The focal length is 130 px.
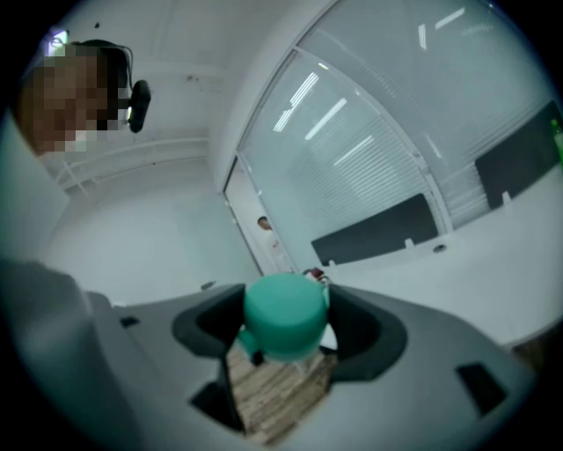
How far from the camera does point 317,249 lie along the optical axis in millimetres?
1024

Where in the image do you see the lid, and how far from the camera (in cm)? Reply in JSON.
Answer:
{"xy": [284, 314], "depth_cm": 6.9}

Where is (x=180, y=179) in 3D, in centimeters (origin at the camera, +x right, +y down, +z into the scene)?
(-196.0, -81.8, 207.1)

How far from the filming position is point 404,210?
0.54 meters

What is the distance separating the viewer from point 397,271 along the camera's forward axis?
0.47m

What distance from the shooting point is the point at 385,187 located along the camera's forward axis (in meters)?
0.59

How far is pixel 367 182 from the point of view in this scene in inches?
26.03

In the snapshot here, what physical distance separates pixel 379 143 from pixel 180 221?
240.9cm

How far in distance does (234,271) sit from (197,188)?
5.610 feet

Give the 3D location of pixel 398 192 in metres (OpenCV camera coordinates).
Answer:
(0.594, -0.155, 0.554)

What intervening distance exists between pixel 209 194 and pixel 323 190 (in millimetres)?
2024

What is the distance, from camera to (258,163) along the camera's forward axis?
4.315 ft

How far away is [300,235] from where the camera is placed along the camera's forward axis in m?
1.16

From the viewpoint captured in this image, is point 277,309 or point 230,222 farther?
point 230,222

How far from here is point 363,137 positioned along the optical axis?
59.1 centimetres

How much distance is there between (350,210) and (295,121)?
77.5 centimetres

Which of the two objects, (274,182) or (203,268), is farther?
(203,268)
